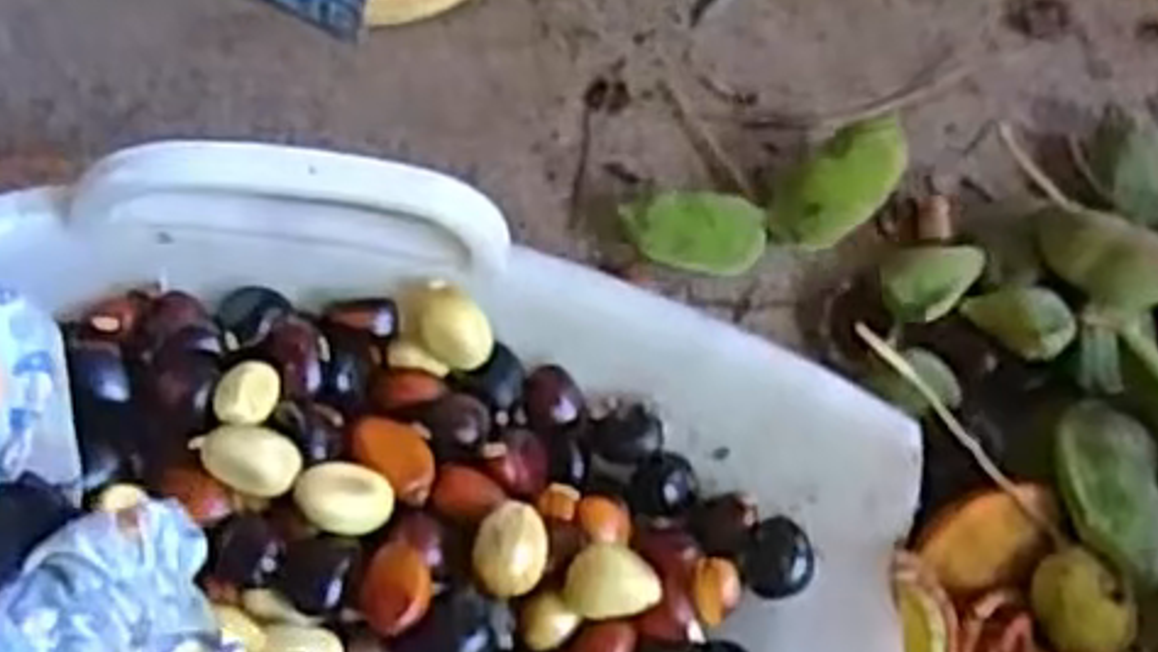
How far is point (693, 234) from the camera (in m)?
0.676
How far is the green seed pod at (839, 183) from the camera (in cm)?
67.9
